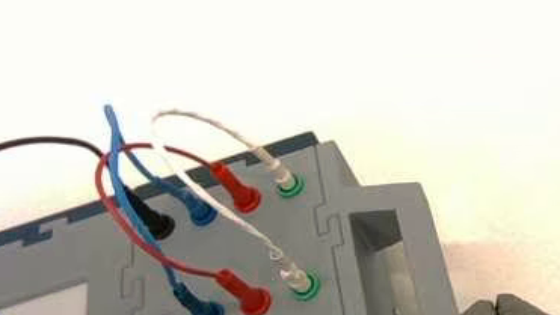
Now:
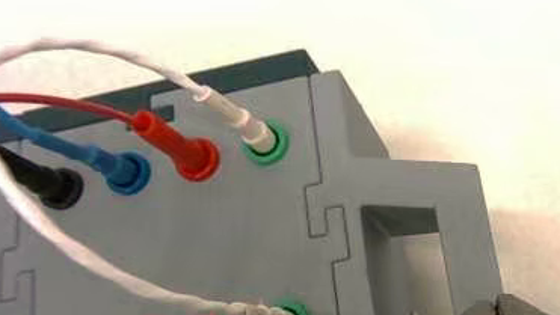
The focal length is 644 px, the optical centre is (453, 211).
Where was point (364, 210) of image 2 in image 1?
[352, 217]
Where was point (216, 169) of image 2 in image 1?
[258, 204]
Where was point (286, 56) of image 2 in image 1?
[301, 136]
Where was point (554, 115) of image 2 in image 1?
[492, 174]
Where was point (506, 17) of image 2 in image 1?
[454, 115]
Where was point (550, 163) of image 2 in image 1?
[491, 205]
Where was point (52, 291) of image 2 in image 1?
[154, 288]
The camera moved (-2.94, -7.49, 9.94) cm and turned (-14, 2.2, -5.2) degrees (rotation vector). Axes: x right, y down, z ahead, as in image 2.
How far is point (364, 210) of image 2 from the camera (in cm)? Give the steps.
In image 1: (352, 217)
Lens distortion: small
Corrected for the turn = (352, 217) rotated by (14, -2.2, 5.2) degrees = (330, 46)
Disparity in y = 46 − 210 = -164 px
Pixels from centre = 46 − 211 = -165 px
Depth = (focal length × move down − pixels from centre × move ahead) / disparity = (644 × (-7.49) − (-165) × 9.94) / (-164) = (-4823.56 − (-1640.1)) / (-164) = -3183.46 / (-164) = 19.4 cm
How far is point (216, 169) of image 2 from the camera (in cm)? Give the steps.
In image 1: (258, 204)
Lens distortion: small
Corrected for the turn = (258, 204) rotated by (14, -2.2, 5.2) degrees = (232, 22)
Disparity in y = 22 − 169 = -147 px
Pixels from centre = 22 − 211 = -189 px
Depth = (focal length × move down − pixels from centre × move ahead) / disparity = (644 × (-7.49) − (-189) × 9.94) / (-147) = (-4823.56 − (-1878.66)) / (-147) = -2944.9 / (-147) = 20.0 cm
